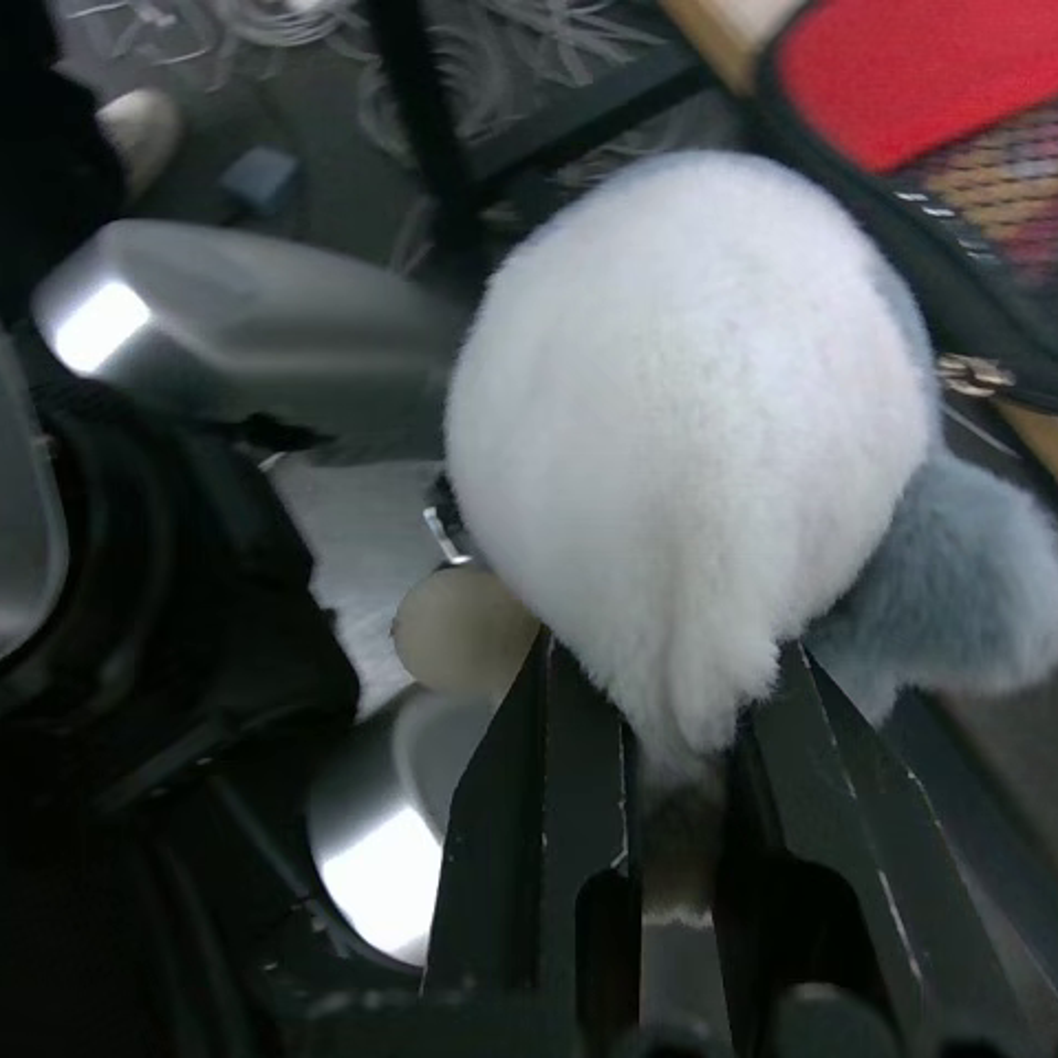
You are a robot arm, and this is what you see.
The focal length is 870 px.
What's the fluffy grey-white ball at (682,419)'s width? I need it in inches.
The fluffy grey-white ball at (682,419) is approximately 1.8in in width.
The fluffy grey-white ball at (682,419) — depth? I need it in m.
In camera coordinates, the fluffy grey-white ball at (682,419) has a depth of 0.065m.
